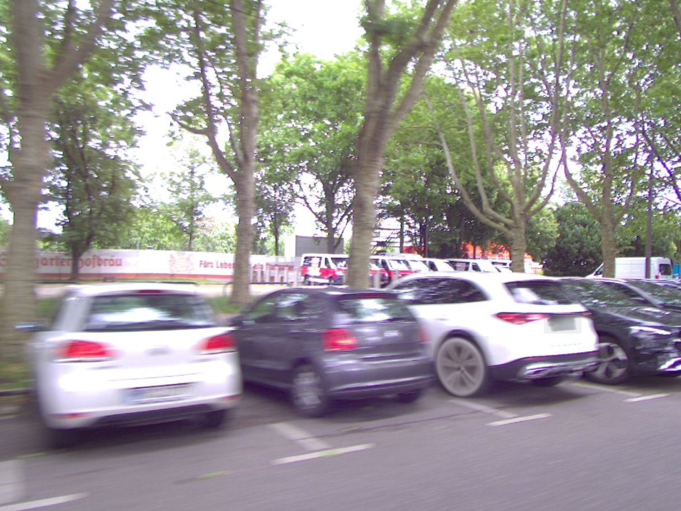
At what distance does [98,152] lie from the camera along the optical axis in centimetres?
3337

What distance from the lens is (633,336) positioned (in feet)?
25.7

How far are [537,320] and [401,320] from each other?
1.90 meters

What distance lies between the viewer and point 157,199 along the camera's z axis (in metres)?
44.2

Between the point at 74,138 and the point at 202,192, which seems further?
the point at 202,192

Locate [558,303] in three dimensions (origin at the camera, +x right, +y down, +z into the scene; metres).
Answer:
(2.80, 0.60, 6.94)

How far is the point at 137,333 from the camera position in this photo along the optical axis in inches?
178

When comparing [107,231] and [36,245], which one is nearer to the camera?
[36,245]

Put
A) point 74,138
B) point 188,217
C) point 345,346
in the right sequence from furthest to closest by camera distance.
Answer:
point 188,217, point 74,138, point 345,346

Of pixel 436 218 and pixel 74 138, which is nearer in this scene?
pixel 74 138

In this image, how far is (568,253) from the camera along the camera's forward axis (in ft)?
192

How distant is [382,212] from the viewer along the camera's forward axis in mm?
53935

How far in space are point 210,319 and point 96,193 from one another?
31.0 meters

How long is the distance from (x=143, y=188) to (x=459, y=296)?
44457 mm

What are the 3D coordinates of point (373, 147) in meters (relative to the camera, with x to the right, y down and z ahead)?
(0.75, -2.41, 12.38)

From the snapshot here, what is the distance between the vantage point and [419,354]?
6122mm

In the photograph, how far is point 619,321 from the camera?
7967 mm

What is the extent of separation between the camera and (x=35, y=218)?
8.68m

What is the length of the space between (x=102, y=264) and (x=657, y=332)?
119 feet

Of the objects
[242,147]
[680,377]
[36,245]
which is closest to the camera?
[680,377]

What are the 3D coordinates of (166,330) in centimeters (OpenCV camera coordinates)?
(-157, 65, 467)

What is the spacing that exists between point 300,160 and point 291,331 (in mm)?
31752

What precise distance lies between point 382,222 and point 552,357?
191 feet
